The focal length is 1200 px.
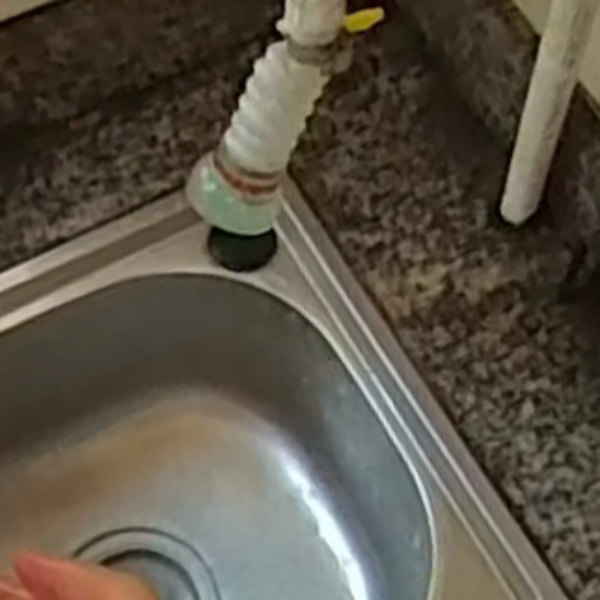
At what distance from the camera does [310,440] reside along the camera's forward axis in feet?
2.499

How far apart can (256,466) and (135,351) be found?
0.402ft

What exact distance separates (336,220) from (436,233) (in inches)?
2.25

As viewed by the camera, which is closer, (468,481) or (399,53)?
(468,481)

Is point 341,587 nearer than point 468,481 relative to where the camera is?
No

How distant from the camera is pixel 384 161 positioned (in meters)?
0.711

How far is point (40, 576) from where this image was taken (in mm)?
431

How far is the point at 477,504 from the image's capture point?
2.018ft

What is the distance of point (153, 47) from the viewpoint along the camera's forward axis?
2.298 ft

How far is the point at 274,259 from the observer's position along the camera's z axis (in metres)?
0.691

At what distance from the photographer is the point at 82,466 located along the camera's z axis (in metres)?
0.794

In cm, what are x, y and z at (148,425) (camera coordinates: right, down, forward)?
(-10.3, 8.6, 80.4)

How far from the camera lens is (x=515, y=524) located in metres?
0.609

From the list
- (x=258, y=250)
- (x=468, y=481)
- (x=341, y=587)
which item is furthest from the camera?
(x=341, y=587)

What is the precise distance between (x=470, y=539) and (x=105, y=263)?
0.849 ft

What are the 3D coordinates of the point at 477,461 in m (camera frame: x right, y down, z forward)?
(0.092, 0.084, 0.622)

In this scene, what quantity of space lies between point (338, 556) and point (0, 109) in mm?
345

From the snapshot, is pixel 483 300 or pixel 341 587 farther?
pixel 341 587

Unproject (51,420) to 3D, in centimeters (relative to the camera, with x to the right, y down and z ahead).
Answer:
(-15.8, 7.6, 74.9)

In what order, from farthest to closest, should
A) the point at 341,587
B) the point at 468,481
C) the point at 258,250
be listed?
1. the point at 341,587
2. the point at 258,250
3. the point at 468,481

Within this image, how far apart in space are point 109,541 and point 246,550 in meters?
0.093

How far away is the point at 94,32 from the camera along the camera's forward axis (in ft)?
2.202

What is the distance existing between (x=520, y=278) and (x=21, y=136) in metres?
0.301
